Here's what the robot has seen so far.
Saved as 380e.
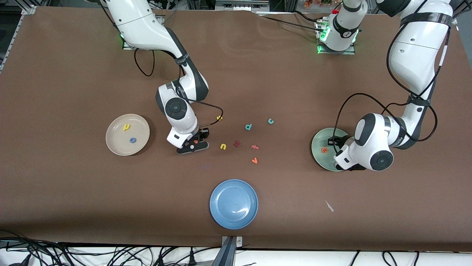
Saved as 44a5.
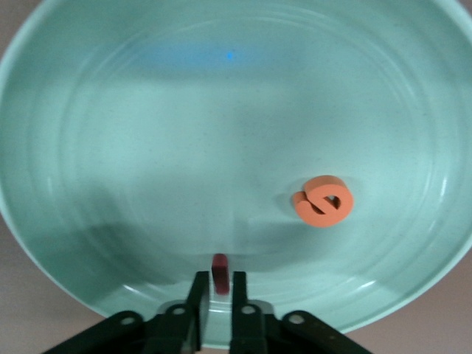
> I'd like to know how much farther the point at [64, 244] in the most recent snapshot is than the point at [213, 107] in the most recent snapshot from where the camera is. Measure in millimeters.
21
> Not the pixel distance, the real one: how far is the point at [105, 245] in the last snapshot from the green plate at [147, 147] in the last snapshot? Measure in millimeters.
60
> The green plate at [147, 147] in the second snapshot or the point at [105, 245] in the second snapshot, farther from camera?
point at [105, 245] in the second snapshot
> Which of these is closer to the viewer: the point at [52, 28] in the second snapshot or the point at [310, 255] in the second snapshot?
point at [52, 28] in the second snapshot
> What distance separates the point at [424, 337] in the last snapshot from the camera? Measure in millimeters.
220
